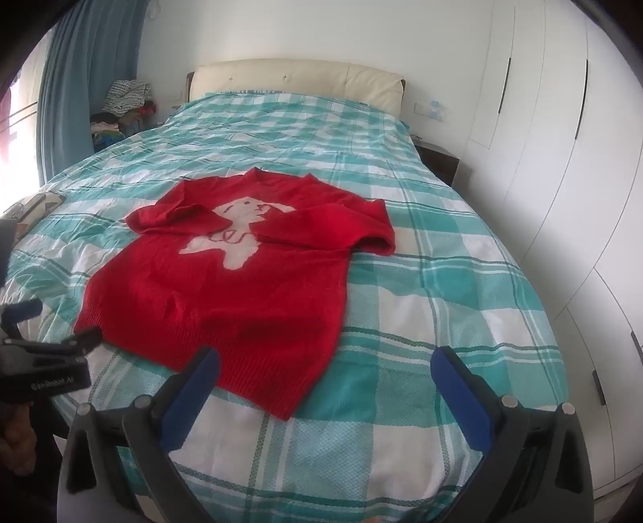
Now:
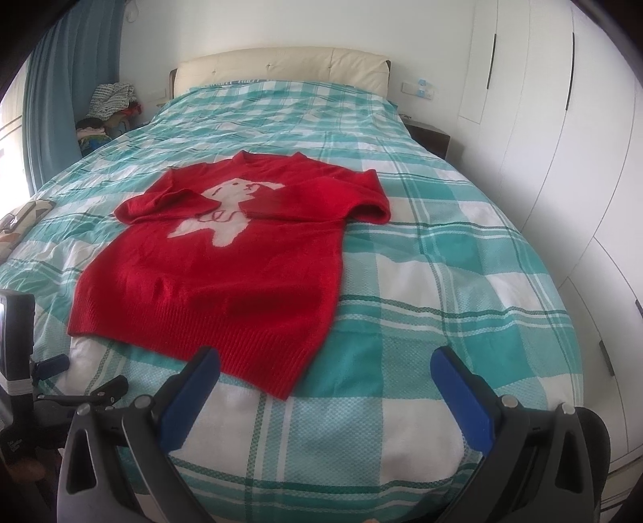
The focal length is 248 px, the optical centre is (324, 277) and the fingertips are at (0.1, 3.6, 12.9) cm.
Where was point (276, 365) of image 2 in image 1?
[280, 390]
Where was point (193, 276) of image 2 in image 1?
[203, 298]
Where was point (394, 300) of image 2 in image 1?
[392, 334]
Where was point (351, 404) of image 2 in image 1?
[345, 427]
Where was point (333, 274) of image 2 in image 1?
[337, 306]
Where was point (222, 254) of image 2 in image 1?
[232, 277]
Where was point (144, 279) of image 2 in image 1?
[155, 295]
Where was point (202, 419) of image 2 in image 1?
[208, 432]
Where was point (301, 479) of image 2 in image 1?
[296, 490]
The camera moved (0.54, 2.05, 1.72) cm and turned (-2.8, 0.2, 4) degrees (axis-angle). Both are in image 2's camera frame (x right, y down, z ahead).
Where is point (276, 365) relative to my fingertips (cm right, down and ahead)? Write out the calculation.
Match in image 1: (280, 390)
Lens distortion: too large to triangulate
Estimated depth ≈ 19.1 cm
Right of the camera ≈ -3.9 cm
Down from the camera ≈ 7.3 cm
Offset = (right, down, depth) - fingertips = (-3.9, 7.3, 19.1) - (0.1, 3.6, 12.9) = (-4.0, 3.7, 6.2) cm
Between the fingers? no
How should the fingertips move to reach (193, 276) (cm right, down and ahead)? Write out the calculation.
Match in image 1: (203, 298)
Lens distortion: too large to triangulate
Estimated depth ≈ 24.3 cm
Right of the camera ≈ -14.3 cm
Down from the camera ≈ 0.0 cm
Offset = (right, down, depth) - fingertips = (-14.3, 0.0, 24.3) - (0.1, 3.6, 12.9) = (-14.4, -3.6, 11.4) cm
Between the fingers? no
